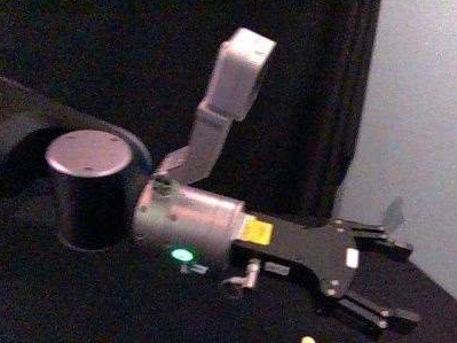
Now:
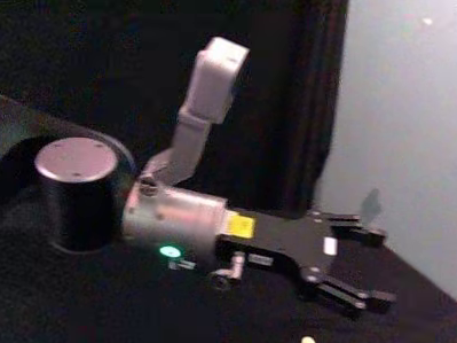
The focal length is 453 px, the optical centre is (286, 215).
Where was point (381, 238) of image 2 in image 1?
[407, 252]
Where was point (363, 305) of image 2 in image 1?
[386, 324]
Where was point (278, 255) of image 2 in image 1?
[296, 265]
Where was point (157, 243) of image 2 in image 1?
[169, 245]
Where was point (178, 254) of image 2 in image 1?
[190, 257]
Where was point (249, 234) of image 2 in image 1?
[266, 241]
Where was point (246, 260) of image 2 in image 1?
[262, 269]
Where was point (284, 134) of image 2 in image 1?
[307, 137]
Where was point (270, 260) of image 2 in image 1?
[287, 270]
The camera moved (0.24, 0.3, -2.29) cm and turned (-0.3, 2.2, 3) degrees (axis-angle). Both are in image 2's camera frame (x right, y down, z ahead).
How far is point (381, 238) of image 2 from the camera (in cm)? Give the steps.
Same point in image 1: (407, 252)
Lens distortion: small
With the camera's turn undone = (407, 252) rotated by (0.3, -2.2, -3) degrees = (390, 243)
Shift in x = 390 - 381 = 9 px, too small to triangulate
Depth by eye ≈ 41.2 cm
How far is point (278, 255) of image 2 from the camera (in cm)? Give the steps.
Same point in image 1: (296, 265)
Lens distortion: small
With the camera's turn undone = (296, 265) rotated by (0.3, -2.2, -3) degrees = (281, 262)
Shift in y = 262 - 255 = 7 px, too small to triangulate
Depth by eye ≈ 36.5 cm
